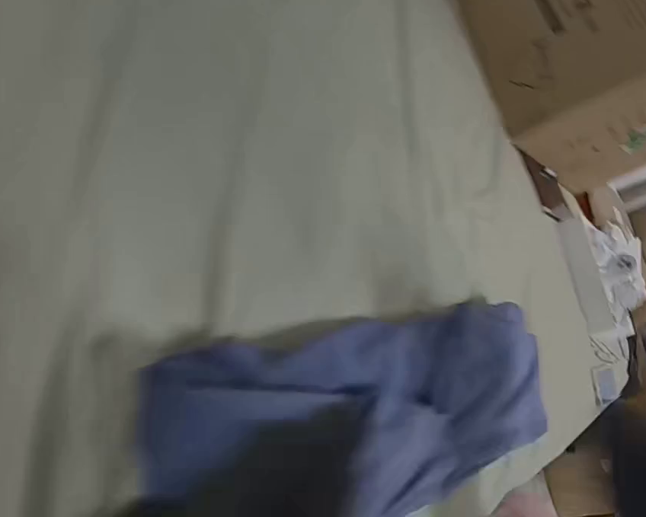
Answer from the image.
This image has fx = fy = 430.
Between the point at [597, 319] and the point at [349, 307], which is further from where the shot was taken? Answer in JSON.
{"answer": "point at [597, 319]"}
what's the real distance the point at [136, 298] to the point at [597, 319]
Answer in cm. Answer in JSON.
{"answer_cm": 87.8}
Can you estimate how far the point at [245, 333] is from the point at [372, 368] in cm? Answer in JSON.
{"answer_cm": 9.8}
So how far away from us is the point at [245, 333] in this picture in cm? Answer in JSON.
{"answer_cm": 28.0}
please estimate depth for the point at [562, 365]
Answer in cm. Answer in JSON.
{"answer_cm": 62.3}
